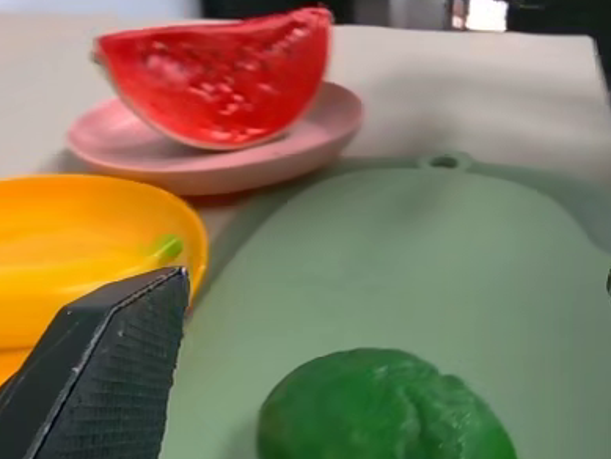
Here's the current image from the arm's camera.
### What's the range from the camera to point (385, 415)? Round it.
around 14 cm

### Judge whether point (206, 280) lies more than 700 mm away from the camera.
no

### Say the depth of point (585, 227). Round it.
around 31 cm

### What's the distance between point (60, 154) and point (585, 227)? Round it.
around 33 cm

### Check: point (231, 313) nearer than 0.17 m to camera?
no

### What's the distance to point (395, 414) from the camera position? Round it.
around 14 cm

